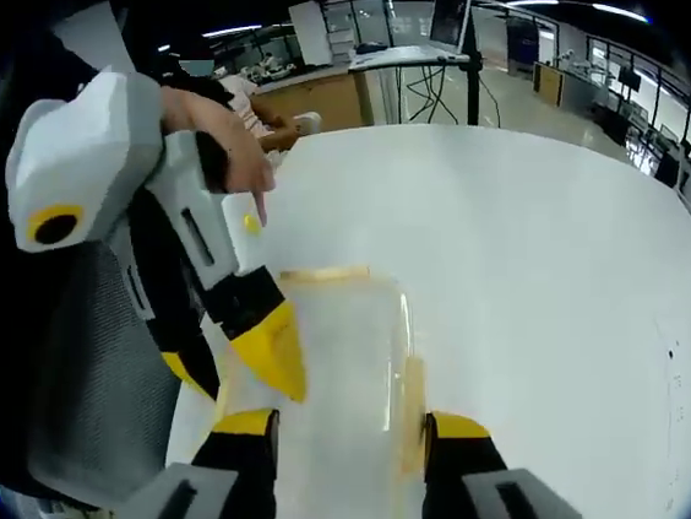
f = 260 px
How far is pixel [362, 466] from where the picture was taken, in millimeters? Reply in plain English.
The distance from the camera to pixel [362, 466] is 144 mm.
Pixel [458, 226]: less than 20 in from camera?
yes
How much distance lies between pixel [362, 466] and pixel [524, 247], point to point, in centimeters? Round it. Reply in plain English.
The segment joining pixel [362, 466] and pixel [524, 247] has a length of 27 cm.
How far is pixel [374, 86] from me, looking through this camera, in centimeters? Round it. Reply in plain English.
Pixel [374, 86] has a depth from the camera of 176 cm.
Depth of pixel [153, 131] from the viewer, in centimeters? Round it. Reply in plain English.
The distance from the camera to pixel [153, 131] is 7 cm.
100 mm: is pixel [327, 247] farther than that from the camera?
yes
